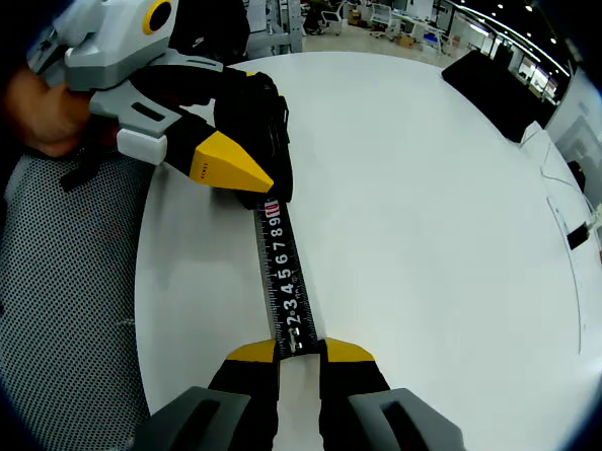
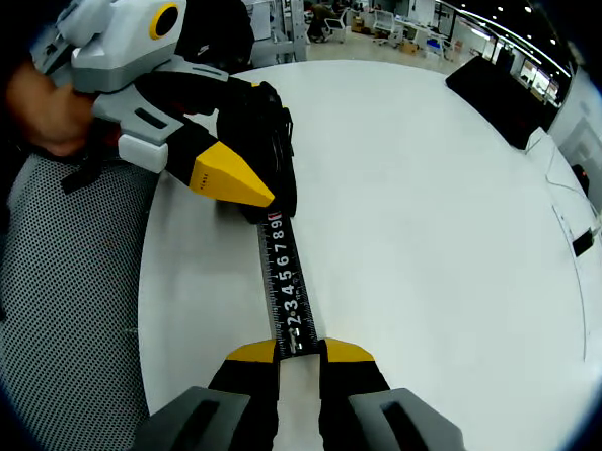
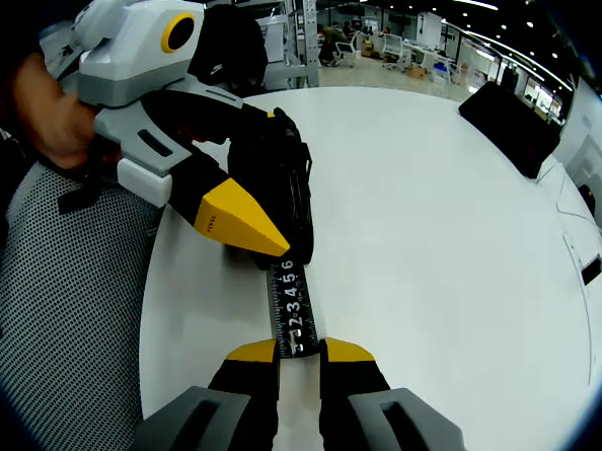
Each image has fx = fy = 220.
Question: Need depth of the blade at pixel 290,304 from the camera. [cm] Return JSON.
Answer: {"answer_cm": 11.6}

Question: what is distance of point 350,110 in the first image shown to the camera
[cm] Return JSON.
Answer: {"answer_cm": 22.9}

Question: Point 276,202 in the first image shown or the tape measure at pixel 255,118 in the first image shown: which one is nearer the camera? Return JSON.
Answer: {"answer": "tape measure at pixel 255,118 in the first image shown"}

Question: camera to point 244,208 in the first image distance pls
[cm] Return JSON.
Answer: {"answer_cm": 17.1}

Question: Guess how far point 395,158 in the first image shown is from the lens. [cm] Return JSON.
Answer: {"answer_cm": 19.2}

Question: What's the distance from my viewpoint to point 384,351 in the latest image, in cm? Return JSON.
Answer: {"answer_cm": 11.7}

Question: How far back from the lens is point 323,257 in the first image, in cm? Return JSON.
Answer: {"answer_cm": 15.0}

